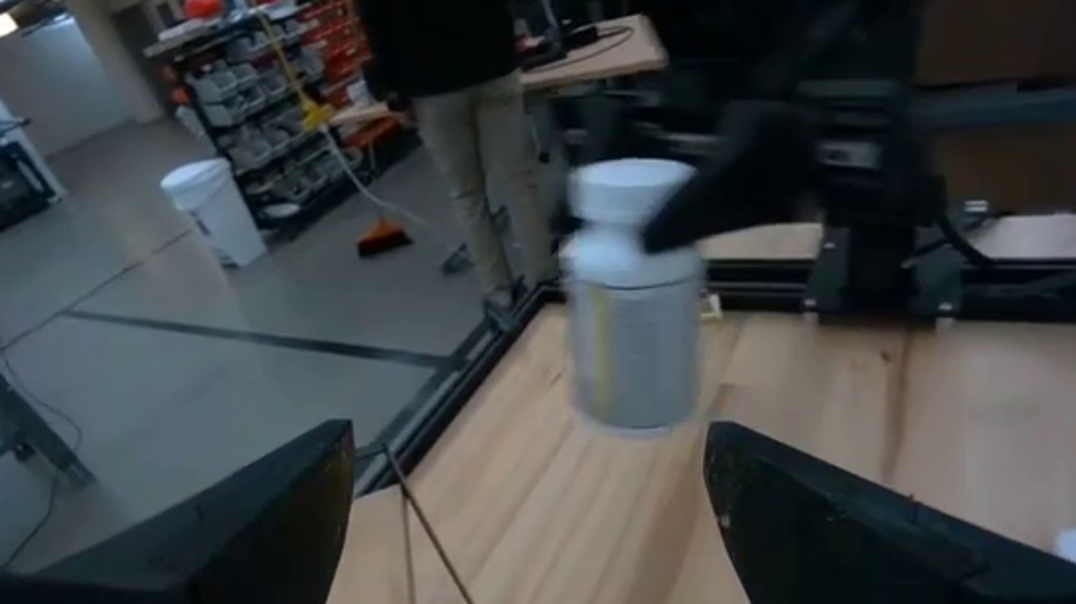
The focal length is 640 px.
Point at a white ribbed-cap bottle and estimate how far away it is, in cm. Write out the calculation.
Position in the image: (630, 289)
Opposite edges: (569, 302), (699, 290)
Size in pixels = sqrt((699 - 569)**2 + (302 - 290)**2) = 131 px
Real size ~ 5.9 cm
Distance from the camera = focal length * real size / size in pixels = 640 * 5.9 / 131 = 28.8 cm
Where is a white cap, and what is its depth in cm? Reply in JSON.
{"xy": [622, 190], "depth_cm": 27.1}
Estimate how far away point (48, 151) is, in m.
5.169
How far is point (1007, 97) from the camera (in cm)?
177.8
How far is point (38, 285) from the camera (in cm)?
452.4
